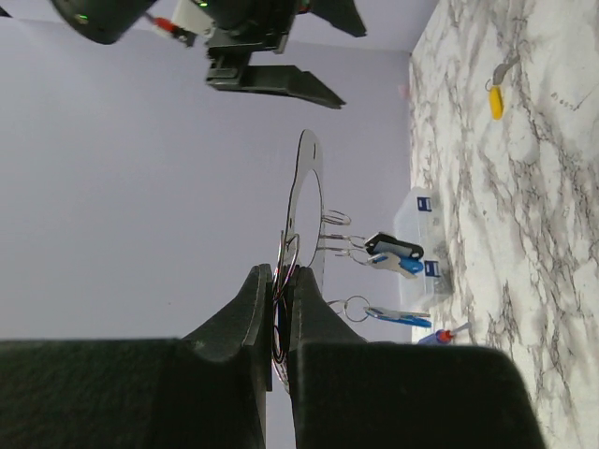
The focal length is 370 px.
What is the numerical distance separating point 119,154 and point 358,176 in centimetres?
51.7

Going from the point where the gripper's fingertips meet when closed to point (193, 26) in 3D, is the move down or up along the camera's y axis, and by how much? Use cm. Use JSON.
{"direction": "up", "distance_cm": 21.0}

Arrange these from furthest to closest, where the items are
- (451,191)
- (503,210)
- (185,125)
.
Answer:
(185,125)
(451,191)
(503,210)

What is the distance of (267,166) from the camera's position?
0.797 metres

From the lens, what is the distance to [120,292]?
2.360ft

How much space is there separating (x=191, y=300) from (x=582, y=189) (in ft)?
2.119

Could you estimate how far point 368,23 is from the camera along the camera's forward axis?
2.647 ft

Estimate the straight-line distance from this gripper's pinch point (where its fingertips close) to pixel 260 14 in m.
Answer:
0.225

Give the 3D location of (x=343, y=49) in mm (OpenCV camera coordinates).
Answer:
(97, -432, 876)

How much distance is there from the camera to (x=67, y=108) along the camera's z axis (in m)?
0.784

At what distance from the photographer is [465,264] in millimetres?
539

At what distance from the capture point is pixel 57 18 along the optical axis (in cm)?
82.7

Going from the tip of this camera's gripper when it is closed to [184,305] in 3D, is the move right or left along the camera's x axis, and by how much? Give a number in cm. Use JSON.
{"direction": "left", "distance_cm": 22.7}

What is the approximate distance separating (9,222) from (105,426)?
35.47 inches

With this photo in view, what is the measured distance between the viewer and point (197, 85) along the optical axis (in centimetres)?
82.3

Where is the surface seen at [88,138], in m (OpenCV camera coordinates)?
(-0.457, -0.192, 0.775)

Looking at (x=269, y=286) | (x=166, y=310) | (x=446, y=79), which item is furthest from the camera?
(x=166, y=310)

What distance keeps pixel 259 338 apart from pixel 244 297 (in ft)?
0.086

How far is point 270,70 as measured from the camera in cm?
30.1

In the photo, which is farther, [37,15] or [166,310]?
[37,15]

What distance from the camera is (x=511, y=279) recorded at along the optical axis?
1.402ft

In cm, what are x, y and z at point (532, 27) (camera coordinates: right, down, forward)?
(26.5, -23.3, 41.9)

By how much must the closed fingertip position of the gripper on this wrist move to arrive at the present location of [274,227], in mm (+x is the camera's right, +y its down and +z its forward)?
(-52, -21, 622)

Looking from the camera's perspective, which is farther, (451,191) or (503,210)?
(451,191)

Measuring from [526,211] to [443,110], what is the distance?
312mm

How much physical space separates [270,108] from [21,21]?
0.592 metres

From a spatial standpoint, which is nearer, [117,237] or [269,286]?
[269,286]
